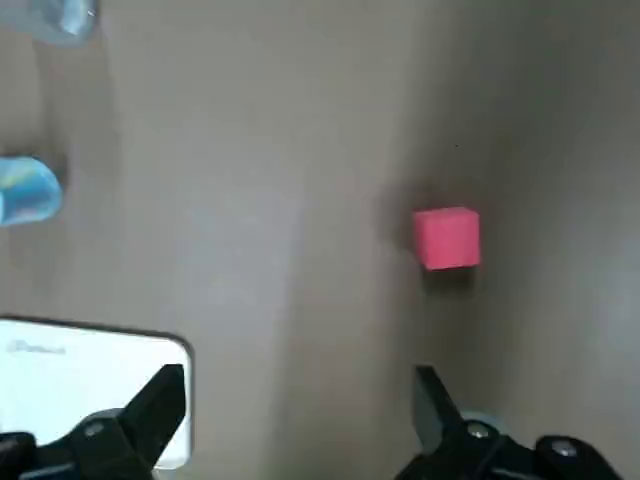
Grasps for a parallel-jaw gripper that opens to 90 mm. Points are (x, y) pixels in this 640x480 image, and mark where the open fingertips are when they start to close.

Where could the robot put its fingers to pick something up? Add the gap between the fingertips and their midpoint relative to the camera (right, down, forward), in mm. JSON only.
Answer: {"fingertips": [[445, 201], [448, 270]], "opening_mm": 85, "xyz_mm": [150, -11, 465]}

